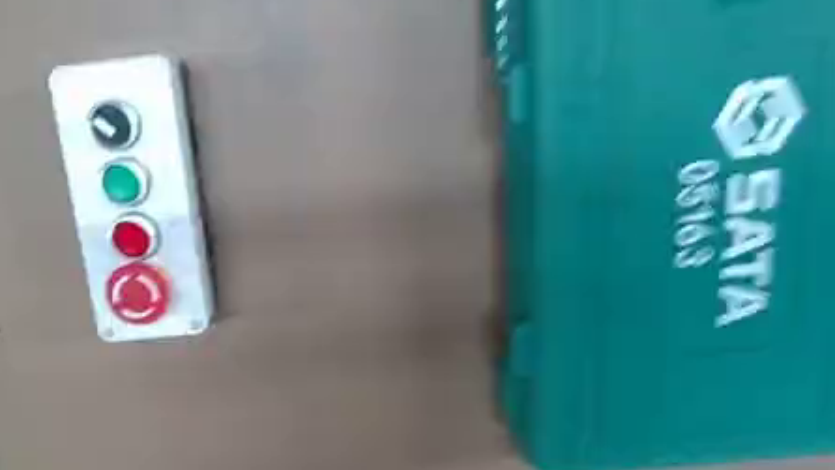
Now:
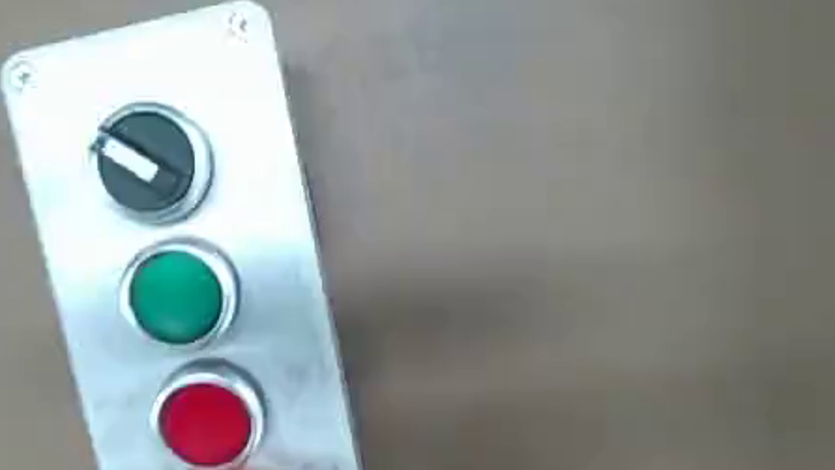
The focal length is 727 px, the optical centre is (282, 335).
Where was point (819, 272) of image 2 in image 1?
[446, 201]
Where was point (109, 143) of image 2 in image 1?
[96, 118]
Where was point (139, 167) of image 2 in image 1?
[109, 130]
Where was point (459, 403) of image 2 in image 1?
[266, 250]
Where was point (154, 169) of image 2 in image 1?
[114, 130]
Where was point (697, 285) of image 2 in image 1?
[387, 201]
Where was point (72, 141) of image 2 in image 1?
[78, 114]
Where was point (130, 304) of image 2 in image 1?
[100, 186]
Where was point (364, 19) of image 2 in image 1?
[229, 48]
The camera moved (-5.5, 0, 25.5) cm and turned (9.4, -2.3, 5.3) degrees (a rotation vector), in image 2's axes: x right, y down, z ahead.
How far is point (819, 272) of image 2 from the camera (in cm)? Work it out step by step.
In image 1: (446, 201)
Lens distortion: small
Corrected for the turn = (446, 201) rotated by (-9.4, 2.3, -5.3) degrees = (466, 305)
Disparity in x = 466 - 819 = -353 px
Pixels from centre = 466 - 282 = 184 px
Depth = (focal length * move right - pixels from centre * move ahead) / disparity = (727 * (-5.5) - 184 * 25.5) / (-353) = (-3998.5 - 4692) / (-353) = -8690.5 / (-353) = 24.6 cm
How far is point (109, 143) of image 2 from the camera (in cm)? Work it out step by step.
In image 1: (96, 118)
Lens distortion: small
Corrected for the turn = (96, 118) rotated by (-9.4, 2.3, -5.3) degrees = (119, 260)
Disparity in y = 260 - 143 = 117 px
Pixels from centre = 260 - 335 = -75 px
Depth = (focal length * move down - pixels from centre * move ahead) / disparity = (727 * 0 - (-75) * 25.5) / 117 = (0 - (-1912.5)) / 117 = 1912.5 / 117 = 16.3 cm
